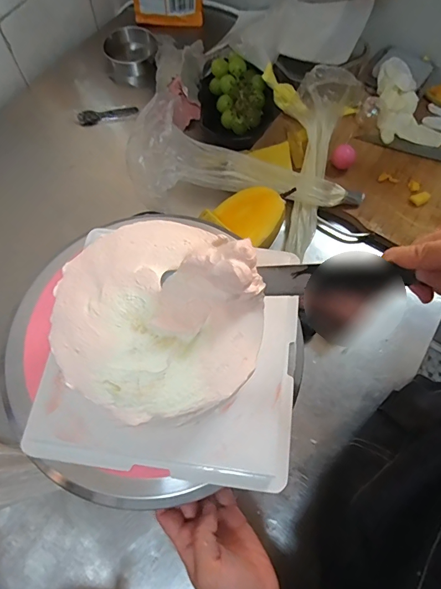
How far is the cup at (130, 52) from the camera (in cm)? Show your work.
Endpoints: (131, 25), (132, 86)
Real size ≈ 11.8 cm
Size in the image = √((132 − 131)² + (86 − 25)²) = 61 px
Focal length ≈ 390 px
Depth = focal length × real size ÷ size in the image = 390 × 11.8 ÷ 61 = 75.4 cm
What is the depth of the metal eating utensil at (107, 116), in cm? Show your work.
Endpoints: (77, 119), (139, 111)
Real size ≈ 11.0 cm
Size in the image = √((139 − 77)² + (119 − 111)²) = 63 px
Depth = focal length × real size ÷ size in the image = 390 × 11.0 ÷ 63 = 68.1 cm
